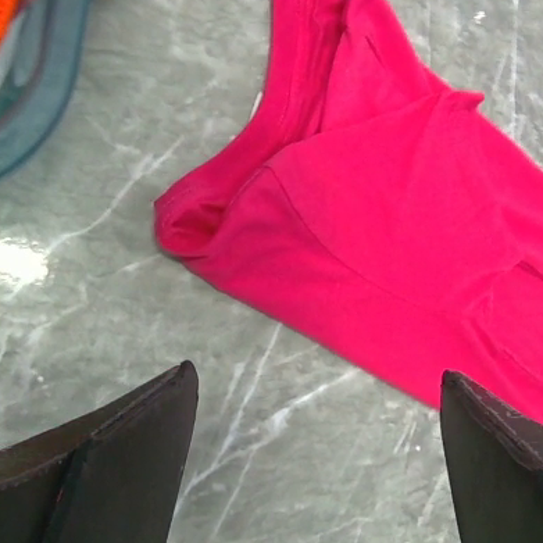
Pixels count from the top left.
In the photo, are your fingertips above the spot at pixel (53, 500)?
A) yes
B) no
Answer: A)
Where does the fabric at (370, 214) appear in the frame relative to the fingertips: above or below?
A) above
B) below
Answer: A)
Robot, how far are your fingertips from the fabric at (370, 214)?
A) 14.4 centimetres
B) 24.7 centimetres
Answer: B)
